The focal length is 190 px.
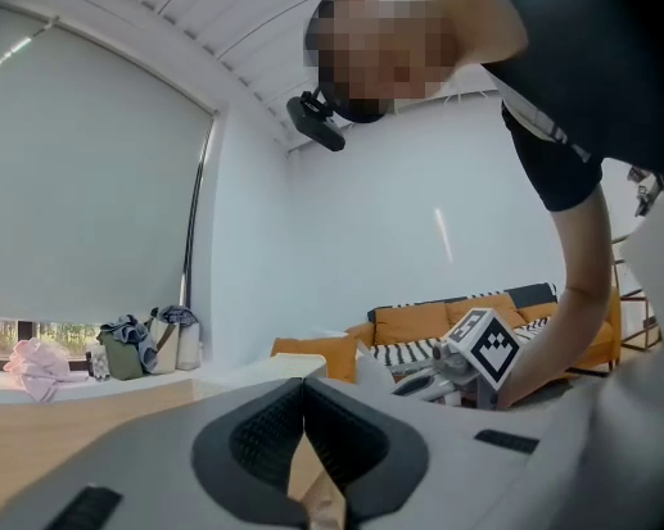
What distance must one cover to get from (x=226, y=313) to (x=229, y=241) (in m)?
0.479

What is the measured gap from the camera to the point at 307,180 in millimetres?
2179

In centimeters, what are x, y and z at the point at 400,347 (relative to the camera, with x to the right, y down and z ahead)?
(41.5, 47.9, 107.8)

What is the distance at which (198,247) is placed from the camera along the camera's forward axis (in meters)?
1.094

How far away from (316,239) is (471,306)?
1478 mm

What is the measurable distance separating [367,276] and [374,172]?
1068 millimetres

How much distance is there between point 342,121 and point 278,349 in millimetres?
2420

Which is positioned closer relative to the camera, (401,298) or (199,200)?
(199,200)

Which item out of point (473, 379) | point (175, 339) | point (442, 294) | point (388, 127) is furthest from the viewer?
point (388, 127)

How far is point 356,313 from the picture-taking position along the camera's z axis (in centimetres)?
170.1

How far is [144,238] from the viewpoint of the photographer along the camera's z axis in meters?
0.796

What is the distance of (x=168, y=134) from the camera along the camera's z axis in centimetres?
94.9

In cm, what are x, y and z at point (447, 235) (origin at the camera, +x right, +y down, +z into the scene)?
(99.0, -26.3, 158.0)

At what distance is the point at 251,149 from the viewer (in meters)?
1.533

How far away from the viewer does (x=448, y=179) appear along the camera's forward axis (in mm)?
1651

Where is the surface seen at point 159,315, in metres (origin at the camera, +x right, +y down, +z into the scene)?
(-0.896, 0.249, 0.755)

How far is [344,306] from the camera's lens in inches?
68.97

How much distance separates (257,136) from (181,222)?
1.181m

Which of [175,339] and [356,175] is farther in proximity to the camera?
[356,175]

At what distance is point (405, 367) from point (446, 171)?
1.757 meters

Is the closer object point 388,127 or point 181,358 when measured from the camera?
point 181,358

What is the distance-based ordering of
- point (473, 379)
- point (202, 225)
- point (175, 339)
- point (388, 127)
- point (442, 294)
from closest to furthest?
point (473, 379)
point (175, 339)
point (202, 225)
point (442, 294)
point (388, 127)

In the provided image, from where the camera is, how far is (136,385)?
1.457ft
